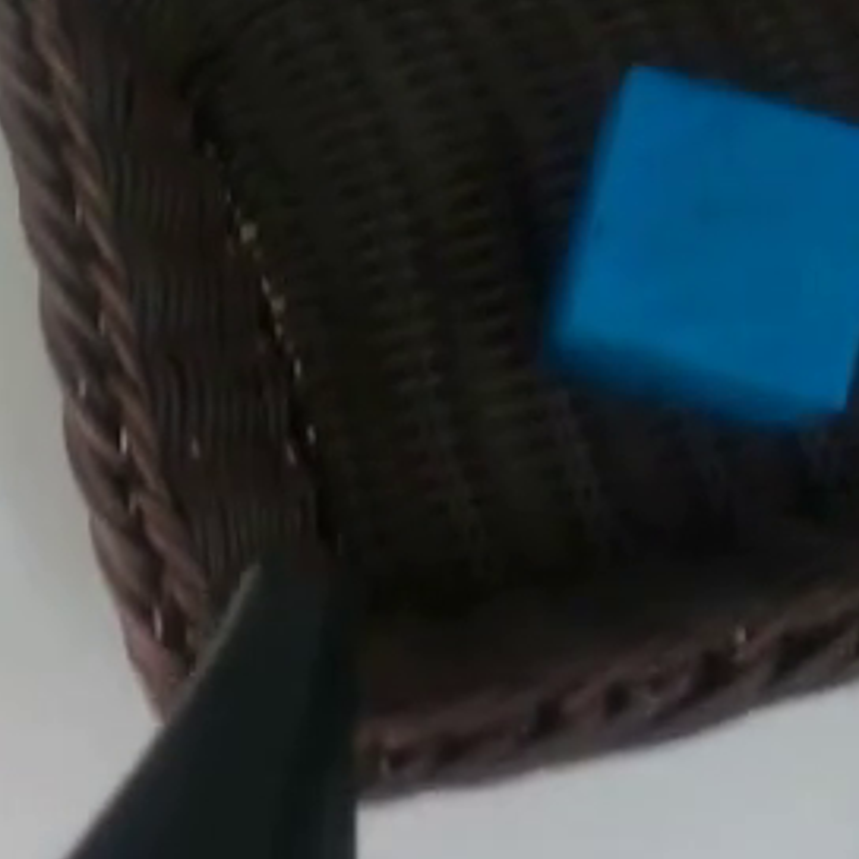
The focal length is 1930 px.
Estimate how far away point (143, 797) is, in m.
0.083
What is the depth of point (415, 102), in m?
0.392
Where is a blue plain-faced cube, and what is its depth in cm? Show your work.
Location: (724, 260)
Edge pixels: (688, 402), (764, 99)
Size in pixels = sqrt((764 - 688)^2 + (402 - 99)^2) = 312 px
Actual size: about 5.5 cm
Depth = focal length * actual size / size in pixels = 1930 * 5.5 / 312 = 34.0 cm
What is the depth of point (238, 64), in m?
0.394
